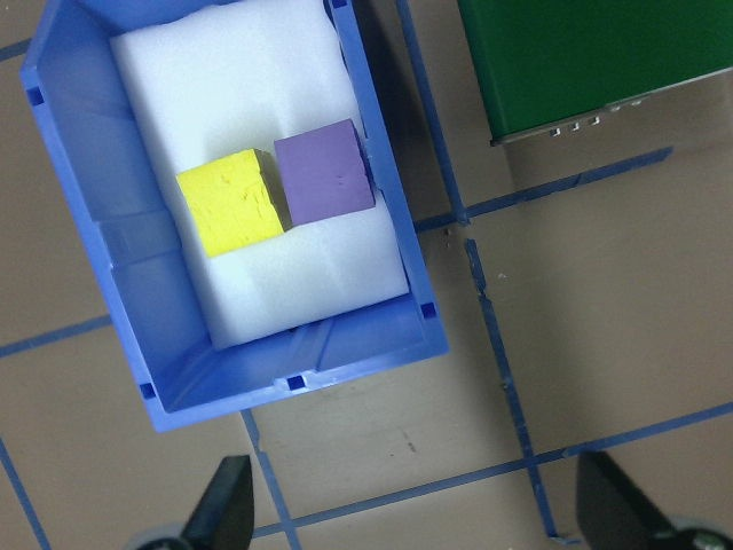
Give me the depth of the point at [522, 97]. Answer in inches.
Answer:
14.5 inches.
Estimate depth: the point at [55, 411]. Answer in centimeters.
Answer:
49.8 centimeters.
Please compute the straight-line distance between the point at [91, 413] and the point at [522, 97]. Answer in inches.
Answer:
18.3 inches.
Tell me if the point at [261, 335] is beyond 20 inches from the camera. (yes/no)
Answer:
No.
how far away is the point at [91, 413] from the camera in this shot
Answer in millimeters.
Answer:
497 millimeters.
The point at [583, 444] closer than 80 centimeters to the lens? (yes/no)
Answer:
Yes.
